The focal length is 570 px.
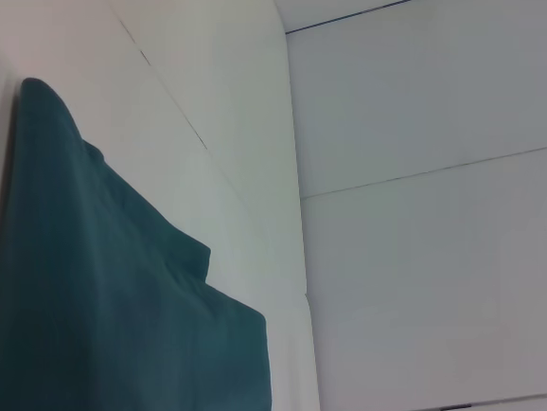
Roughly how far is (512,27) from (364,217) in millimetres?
443

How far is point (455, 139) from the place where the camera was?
0.992 metres

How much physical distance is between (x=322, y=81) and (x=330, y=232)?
320mm

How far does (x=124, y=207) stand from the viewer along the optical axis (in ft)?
1.160

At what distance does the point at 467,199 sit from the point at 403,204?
101 millimetres

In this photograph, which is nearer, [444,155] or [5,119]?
[5,119]

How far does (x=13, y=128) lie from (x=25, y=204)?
0.044m

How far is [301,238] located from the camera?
38.44 inches

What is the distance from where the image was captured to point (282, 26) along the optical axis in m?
1.171

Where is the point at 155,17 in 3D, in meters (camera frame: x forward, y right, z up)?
(0.481, -0.098, 0.156)

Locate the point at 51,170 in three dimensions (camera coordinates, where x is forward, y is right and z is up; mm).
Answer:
(257, -99, 15)

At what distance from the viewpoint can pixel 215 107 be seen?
23.84 inches

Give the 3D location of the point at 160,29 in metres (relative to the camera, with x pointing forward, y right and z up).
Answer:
(0.486, -0.095, 0.147)

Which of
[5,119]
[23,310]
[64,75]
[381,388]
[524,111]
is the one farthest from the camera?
[524,111]

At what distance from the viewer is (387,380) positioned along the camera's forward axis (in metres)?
0.857

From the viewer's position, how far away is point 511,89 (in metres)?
1.001

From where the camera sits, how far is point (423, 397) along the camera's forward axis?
2.730 feet

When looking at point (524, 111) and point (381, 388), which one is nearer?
point (381, 388)

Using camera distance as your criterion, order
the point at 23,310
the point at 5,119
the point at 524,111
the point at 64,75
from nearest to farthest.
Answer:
the point at 23,310, the point at 5,119, the point at 64,75, the point at 524,111

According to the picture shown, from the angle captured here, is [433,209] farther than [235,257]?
Yes

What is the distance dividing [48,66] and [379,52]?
35.35 inches

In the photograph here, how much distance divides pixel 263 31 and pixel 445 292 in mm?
510

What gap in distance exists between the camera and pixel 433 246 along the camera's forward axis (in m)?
0.922
